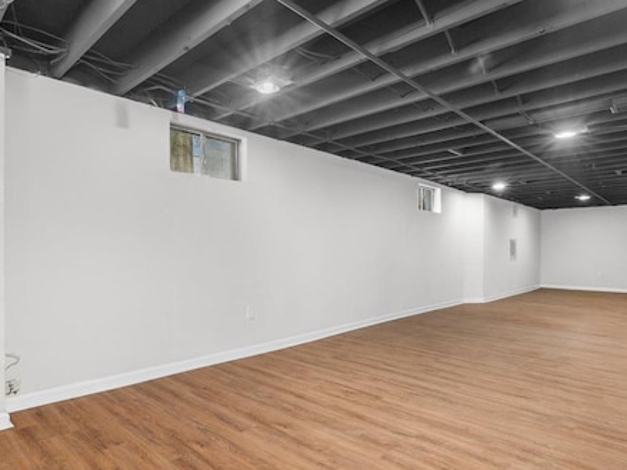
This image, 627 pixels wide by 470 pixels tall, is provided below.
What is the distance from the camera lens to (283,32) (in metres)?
2.89

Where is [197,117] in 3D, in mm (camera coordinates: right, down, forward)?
(-1258, -1251, 4218)

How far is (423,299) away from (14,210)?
22.3ft

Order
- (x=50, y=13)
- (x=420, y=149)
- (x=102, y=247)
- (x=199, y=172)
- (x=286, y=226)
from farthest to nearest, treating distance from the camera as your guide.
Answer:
(x=420, y=149), (x=286, y=226), (x=199, y=172), (x=102, y=247), (x=50, y=13)

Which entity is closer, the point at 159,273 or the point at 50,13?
the point at 50,13

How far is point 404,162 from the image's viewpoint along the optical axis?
6.83 m

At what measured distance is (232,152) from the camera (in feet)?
15.4

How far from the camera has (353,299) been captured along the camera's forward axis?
20.1ft

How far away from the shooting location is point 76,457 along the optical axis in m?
2.18

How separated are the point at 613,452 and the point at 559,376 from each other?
1618 mm

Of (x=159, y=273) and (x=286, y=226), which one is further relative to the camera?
(x=286, y=226)

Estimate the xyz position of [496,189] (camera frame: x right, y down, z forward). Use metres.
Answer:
(4.35, -1.07, 9.62)

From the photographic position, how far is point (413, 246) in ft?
24.7

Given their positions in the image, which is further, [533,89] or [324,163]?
[324,163]

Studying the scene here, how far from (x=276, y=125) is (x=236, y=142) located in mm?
527

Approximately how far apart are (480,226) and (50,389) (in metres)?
8.80

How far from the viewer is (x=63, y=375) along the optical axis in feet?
10.2

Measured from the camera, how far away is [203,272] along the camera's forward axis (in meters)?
4.15

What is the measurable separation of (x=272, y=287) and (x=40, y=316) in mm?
2496

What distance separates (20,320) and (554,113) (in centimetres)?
548

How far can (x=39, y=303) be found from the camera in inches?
119

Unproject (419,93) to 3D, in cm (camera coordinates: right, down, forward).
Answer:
(100, -134, 384)

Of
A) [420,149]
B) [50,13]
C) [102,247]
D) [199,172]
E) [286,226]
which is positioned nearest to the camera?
[50,13]
